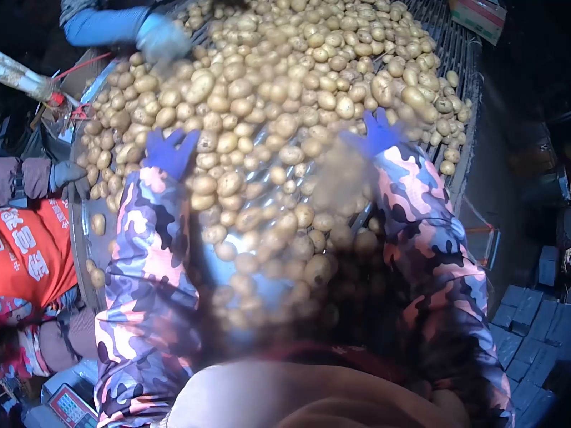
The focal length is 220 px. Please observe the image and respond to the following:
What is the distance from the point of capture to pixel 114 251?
26.2 cm

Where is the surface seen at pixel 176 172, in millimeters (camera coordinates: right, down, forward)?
(-181, -70, 331)

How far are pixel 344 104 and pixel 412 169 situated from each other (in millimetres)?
196

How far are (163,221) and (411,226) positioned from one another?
1.167ft

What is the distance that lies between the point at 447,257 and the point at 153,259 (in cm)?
39.3

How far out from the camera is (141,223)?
25.4 centimetres

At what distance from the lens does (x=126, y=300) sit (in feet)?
0.707

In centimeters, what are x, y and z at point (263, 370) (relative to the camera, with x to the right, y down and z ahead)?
(-1.5, 12.1, 13.9)

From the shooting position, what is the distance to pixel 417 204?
27.4cm

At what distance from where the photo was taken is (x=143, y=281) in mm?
225

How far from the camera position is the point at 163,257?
25.7cm

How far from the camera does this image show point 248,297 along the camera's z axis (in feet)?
1.427

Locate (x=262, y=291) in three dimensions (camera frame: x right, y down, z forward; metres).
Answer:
(-0.048, 0.162, 0.443)

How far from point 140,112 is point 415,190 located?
54.5 centimetres

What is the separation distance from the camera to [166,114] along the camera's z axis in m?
0.365

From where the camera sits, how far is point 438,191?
0.273m

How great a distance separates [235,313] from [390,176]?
0.398 meters

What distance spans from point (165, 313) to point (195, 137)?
11.44 inches
